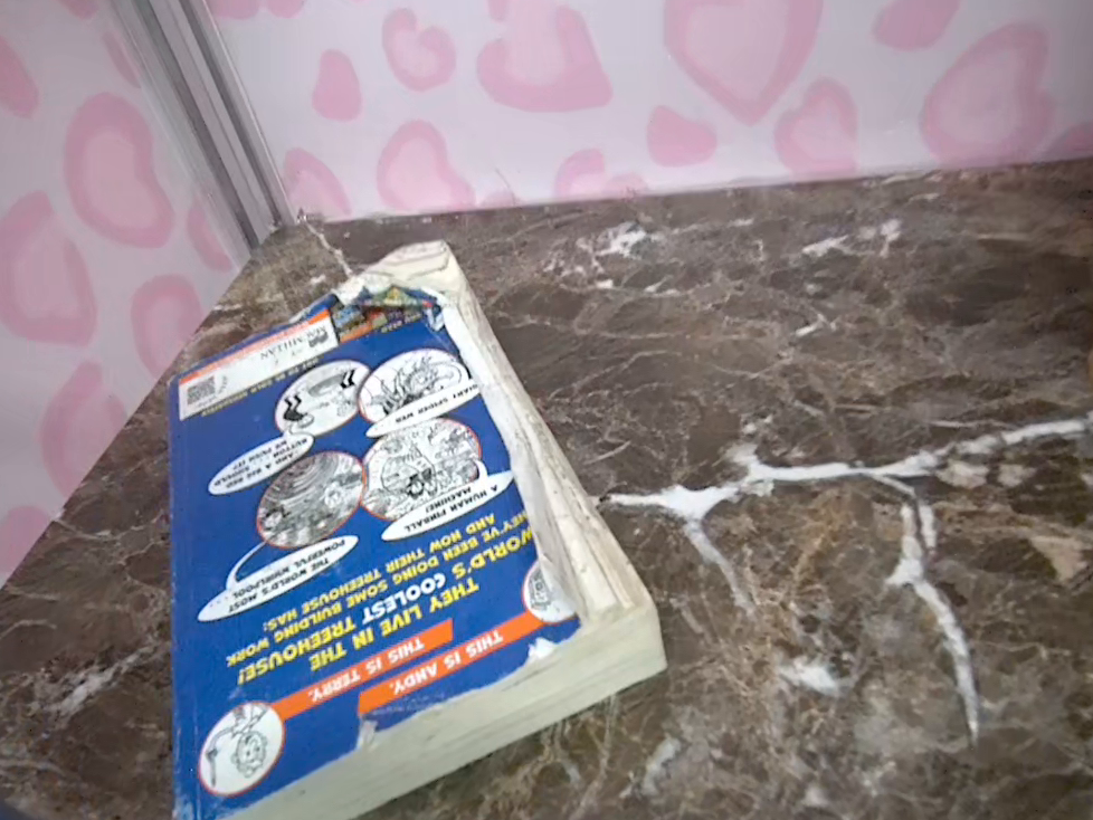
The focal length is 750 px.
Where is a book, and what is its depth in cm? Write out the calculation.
Location: (412, 606)
Opposite edges: (173, 635), (557, 446)
Size in pixels = sqrt((557 - 173)**2 + (635 - 446)**2) = 428 px
True size ~ 12.5 cm
Distance = focal length * true size / size in pixels = 750 * 12.5 / 428 = 21.9 cm
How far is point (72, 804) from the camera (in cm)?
22.0
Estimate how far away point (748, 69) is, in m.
0.370
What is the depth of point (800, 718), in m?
0.195
